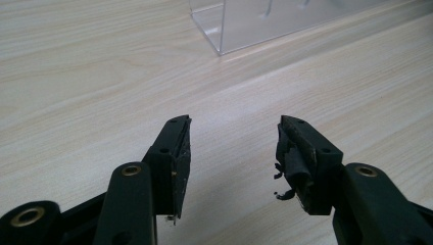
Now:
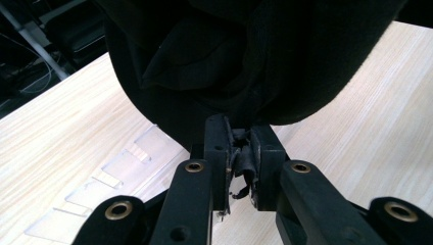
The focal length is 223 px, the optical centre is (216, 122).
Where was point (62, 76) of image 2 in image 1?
out of view
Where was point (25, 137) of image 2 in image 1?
out of view
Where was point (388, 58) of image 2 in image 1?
out of view
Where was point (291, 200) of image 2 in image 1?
on the gripper
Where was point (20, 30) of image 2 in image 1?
out of view
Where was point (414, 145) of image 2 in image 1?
out of view
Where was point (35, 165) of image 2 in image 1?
out of view
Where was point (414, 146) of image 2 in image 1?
out of view
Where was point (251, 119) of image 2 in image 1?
moved
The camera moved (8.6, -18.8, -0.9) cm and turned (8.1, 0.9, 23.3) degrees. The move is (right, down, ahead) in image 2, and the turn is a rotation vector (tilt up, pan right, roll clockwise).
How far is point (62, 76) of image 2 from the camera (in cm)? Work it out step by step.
Match in image 1: out of view, so can't triangulate
Depth ≈ 135.9 cm
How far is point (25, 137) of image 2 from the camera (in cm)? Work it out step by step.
Match in image 1: out of view, so can't triangulate
Depth ≈ 35.6 cm
